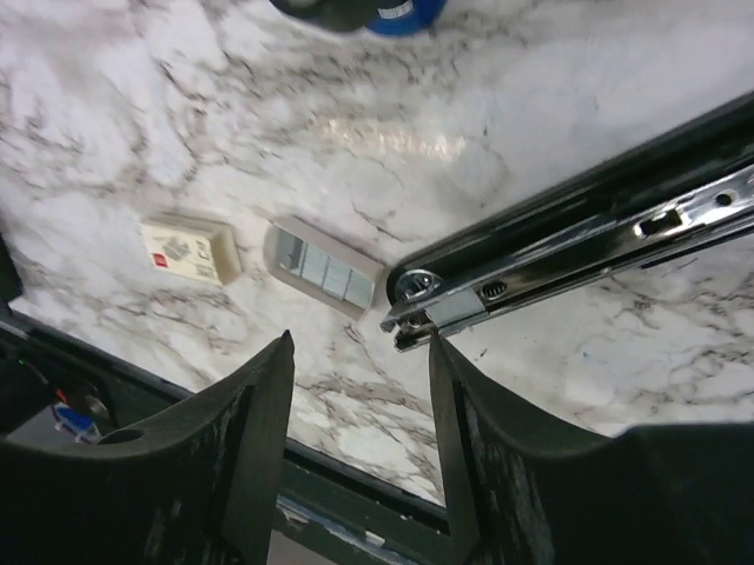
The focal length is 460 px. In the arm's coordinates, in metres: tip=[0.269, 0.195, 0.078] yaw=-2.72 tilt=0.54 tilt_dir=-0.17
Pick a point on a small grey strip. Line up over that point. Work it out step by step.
Small grey strip: at (325, 270)
Going straight down, the gripper lands at: (427, 262)
Offset right in the image: about -0.051 m
Offset up in the image: about -0.016 m
Image right, in the arm's axes = (cos(yaw), sin(yaw)) = (cos(-2.72), sin(-2.72)) = (-0.912, -0.409)
Image up, in the arm's axes = (-sin(yaw), cos(yaw)) = (0.409, -0.912)
Move = offset right * image right + offset up * image up = -0.051 * (-0.912, -0.409) + (-0.016) * (0.409, -0.912) = (0.040, 0.035) m
New position = tip + move = (0.269, 0.195) + (0.040, 0.035) = (0.309, 0.230) m
Length of the move = sqrt(0.040^2 + 0.035^2) = 0.053 m
Already lined up (within 0.02 m)? 0.053 >= 0.02, so no
